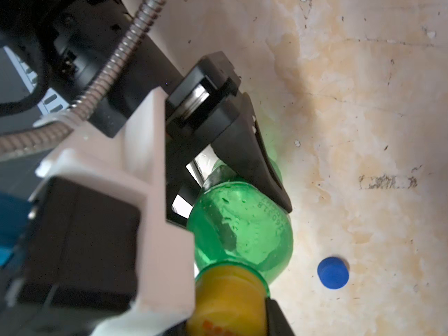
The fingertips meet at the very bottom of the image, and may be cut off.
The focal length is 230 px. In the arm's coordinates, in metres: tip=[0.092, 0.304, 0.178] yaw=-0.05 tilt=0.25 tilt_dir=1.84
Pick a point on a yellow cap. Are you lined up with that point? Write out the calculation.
Yellow cap: at (227, 327)
Where the gripper would land: (241, 197)
Gap right in the image ≈ 0.001 m
Gap up in the image ≈ 0.009 m (measured parallel to the ground, though from here the point appears below the landing spot)
Image right, in the arm's axes = (cos(yaw), sin(yaw)) = (cos(-0.05), sin(-0.05)) = (0.999, -0.050)
Image up, in the arm's axes = (-sin(yaw), cos(yaw)) = (0.050, 0.999)
Move = gap right × image right + gap up × image up = 0.001 × (0.999, -0.050) + 0.009 × (0.050, 0.999) = (0.001, 0.009) m
Target = tip + move = (0.092, 0.304) + (0.001, 0.009) = (0.093, 0.313) m
Distance to move = √(0.001² + 0.009²) = 0.009 m
Lined up (within 0.02 m)? 0.009 < 0.02, so yes
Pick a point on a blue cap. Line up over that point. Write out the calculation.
Blue cap: at (333, 273)
Where the gripper would land: (241, 197)
Gap right in the image ≈ 0.106 m
Gap up in the image ≈ -0.078 m
Image right, in the arm's axes = (cos(yaw), sin(yaw)) = (cos(-0.05), sin(-0.05)) = (0.999, -0.050)
Image up, in the arm's axes = (-sin(yaw), cos(yaw)) = (0.050, 0.999)
Move = gap right × image right + gap up × image up = 0.106 × (0.999, -0.050) + (-0.078) × (0.050, 0.999) = (0.102, -0.083) m
Target = tip + move = (0.092, 0.304) + (0.102, -0.083) = (0.194, 0.221) m
Distance to move = √(0.102² + (-0.083)²) = 0.132 m
Lined up already (within 0.02 m)? 0.132 ≥ 0.02, so no
